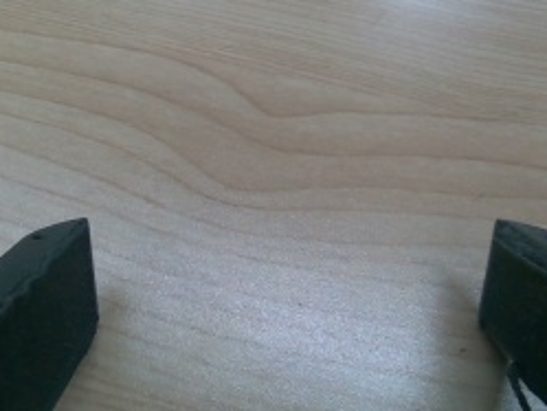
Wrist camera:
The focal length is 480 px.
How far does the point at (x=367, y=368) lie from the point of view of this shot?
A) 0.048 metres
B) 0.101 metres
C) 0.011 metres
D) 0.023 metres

B

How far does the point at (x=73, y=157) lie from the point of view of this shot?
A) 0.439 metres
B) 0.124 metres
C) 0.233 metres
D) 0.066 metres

B

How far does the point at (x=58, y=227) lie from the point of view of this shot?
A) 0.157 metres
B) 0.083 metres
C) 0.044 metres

B

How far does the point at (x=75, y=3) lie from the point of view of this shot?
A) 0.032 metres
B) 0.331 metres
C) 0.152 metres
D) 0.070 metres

C

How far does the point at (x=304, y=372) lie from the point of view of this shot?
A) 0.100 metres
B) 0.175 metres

A

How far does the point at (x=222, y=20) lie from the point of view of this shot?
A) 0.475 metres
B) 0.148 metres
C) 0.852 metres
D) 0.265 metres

B

